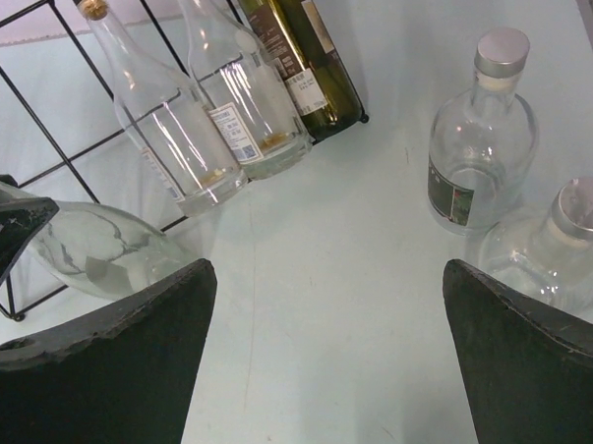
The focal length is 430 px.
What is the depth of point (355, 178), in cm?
52.5
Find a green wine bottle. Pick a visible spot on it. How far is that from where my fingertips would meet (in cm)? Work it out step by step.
Where the fingertips would meet: pixel (326, 269), depth ≈ 14.9 cm
Green wine bottle: pixel (277, 4), depth ≈ 45.3 cm
Forward = object depth - fingertip depth = 45.3 - 14.9 = 30.4 cm
Right of the fingertips ≈ -5.4 cm
Down from the fingertips ≈ -24.8 cm
Straight-line distance = √(forward² + right² + down²) = √(30.4² + (-5.4)² + (-24.8)²) = 39.6 cm
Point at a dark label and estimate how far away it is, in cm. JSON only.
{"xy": [451, 198], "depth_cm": 40.1}
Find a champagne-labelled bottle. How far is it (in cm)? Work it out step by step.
Pixel: (170, 129)
Edge pixels: (118, 117), (182, 73)
Apparent span = √((182 - 118)² + (117 - 73)²) = 78 px
Physical span ≈ 8.4 cm
Distance from the camera = focal length × physical span / apparent span = 430 × 8.4 / 78 = 46.3 cm
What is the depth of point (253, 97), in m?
0.454
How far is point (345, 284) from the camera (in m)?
0.471
